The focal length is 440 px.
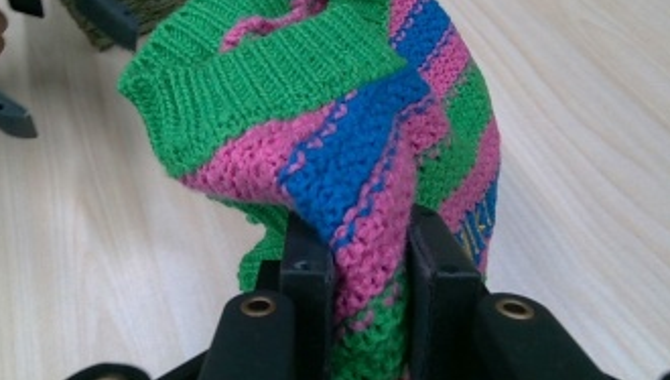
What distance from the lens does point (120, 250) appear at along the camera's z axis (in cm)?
25.3

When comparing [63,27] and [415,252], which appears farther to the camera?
[63,27]

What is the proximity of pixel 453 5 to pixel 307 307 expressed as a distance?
307 mm

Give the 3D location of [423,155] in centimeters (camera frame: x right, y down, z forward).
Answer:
(2.2, -0.9, 11.3)

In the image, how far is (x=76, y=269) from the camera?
9.82 inches

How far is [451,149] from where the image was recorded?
0.12 metres

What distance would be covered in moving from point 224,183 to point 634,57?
301mm

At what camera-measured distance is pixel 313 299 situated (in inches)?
2.81

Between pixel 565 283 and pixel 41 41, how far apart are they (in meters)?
0.41

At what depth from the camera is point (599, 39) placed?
11.68 inches

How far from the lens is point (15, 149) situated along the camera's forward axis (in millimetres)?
297

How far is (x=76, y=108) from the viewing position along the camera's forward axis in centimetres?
31.0

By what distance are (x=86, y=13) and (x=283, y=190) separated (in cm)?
22.8

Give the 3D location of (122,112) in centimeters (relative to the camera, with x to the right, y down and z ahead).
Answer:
(-14.9, -5.4, 30.4)

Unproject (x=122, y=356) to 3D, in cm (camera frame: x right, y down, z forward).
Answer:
(-11.1, 8.7, 22.4)

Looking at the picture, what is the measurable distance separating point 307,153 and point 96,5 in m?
0.21

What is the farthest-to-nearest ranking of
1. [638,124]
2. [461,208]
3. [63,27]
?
[63,27] → [638,124] → [461,208]

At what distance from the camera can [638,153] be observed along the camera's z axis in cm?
25.5

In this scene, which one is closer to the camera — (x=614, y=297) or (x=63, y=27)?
(x=614, y=297)

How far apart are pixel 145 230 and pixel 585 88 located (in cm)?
28.2

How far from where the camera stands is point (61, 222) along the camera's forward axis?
0.872ft

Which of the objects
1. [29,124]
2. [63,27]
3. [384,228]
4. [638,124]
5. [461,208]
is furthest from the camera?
[63,27]

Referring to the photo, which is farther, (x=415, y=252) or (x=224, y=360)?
(x=415, y=252)
